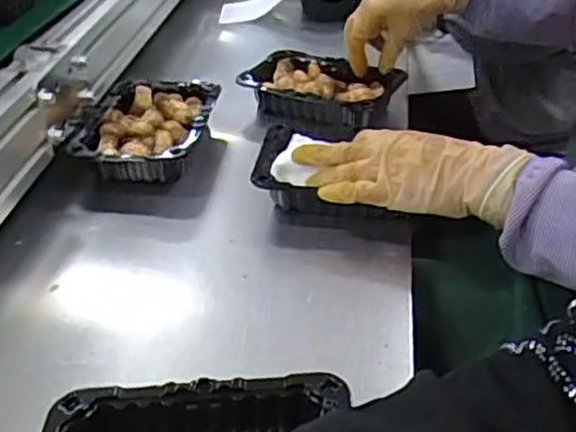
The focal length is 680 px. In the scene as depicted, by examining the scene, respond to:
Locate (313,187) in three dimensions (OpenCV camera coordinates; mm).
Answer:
(24, -27, 638)

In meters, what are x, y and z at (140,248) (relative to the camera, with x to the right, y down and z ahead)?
(-0.134, 0.030, 0.627)

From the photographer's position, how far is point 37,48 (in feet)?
2.195

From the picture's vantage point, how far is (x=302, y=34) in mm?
1084

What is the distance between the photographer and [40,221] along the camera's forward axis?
651 millimetres

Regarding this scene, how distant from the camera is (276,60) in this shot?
887 millimetres

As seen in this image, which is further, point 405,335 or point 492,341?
point 492,341

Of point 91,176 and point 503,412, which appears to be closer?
point 503,412

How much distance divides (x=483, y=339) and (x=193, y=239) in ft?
0.921

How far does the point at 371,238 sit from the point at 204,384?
0.254 m

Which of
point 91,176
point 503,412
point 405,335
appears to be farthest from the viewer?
point 91,176

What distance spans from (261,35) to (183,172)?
0.409 metres

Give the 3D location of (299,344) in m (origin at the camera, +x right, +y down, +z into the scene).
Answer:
(0.009, 0.100, 0.527)

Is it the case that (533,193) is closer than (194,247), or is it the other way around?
(533,193)

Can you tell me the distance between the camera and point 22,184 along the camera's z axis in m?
0.647

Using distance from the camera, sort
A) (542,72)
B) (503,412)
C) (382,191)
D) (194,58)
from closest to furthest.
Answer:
(503,412), (382,191), (542,72), (194,58)

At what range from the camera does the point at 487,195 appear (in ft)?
1.816

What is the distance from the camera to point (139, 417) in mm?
431

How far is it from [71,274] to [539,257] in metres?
0.395

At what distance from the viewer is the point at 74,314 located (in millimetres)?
561

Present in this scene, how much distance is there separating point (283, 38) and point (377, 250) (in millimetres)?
535

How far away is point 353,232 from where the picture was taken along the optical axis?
64.0 cm

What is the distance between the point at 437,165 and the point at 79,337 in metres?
0.328
